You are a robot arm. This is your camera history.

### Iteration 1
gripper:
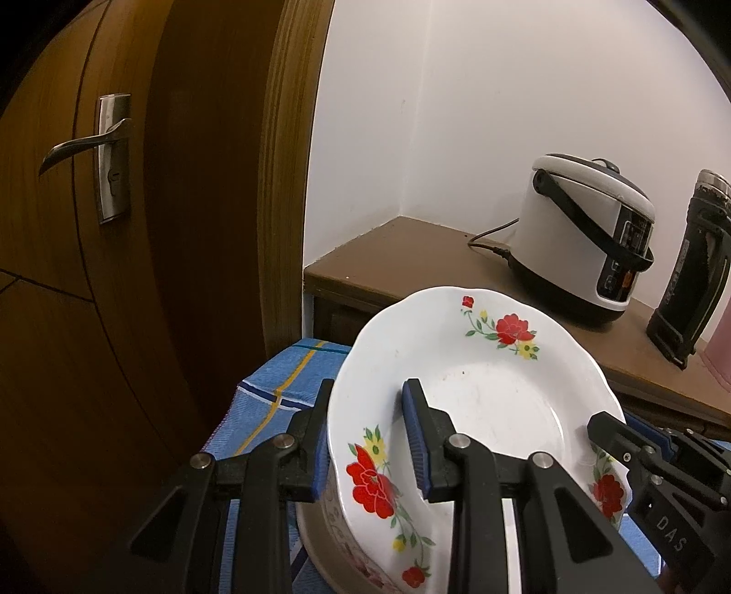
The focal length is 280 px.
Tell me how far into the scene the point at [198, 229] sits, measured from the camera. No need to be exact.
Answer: Around 24 centimeters
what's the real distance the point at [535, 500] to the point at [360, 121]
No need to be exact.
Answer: Around 39 centimeters

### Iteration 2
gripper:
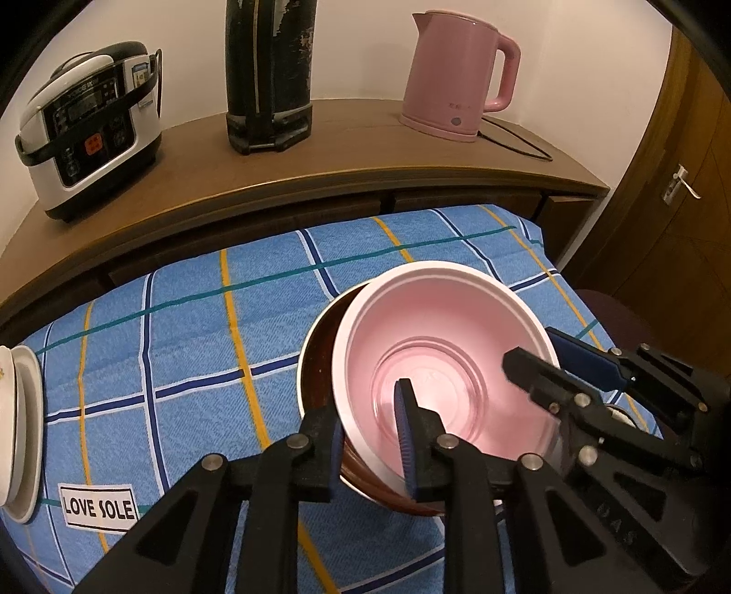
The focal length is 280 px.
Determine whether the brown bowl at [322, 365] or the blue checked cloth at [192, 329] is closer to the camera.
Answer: The brown bowl
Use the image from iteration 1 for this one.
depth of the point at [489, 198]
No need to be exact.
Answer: Around 55 centimeters

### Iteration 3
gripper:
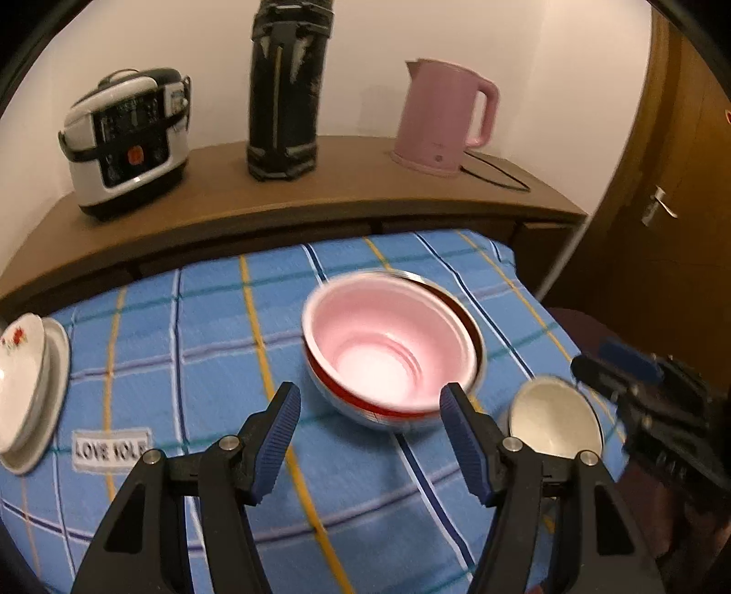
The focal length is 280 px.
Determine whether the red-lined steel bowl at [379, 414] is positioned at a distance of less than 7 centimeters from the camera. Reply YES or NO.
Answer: NO
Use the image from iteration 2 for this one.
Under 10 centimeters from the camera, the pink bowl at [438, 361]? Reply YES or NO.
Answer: NO
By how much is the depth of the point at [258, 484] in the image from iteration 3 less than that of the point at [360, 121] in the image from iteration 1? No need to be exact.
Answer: 23 centimeters

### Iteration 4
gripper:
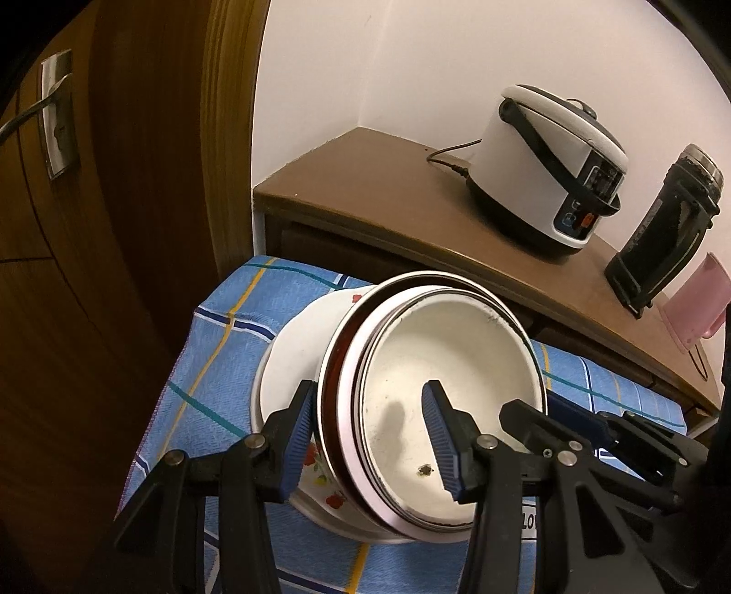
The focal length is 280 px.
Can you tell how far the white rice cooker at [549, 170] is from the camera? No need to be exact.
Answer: Around 23 centimeters
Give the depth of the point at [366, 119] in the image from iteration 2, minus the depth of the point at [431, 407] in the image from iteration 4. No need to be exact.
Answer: 29 centimeters
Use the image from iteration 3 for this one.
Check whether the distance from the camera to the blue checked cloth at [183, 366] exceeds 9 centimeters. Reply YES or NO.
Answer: YES
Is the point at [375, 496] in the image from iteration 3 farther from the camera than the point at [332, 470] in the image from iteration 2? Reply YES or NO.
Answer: YES
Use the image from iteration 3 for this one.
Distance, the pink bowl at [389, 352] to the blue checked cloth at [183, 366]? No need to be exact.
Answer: Around 18 centimeters
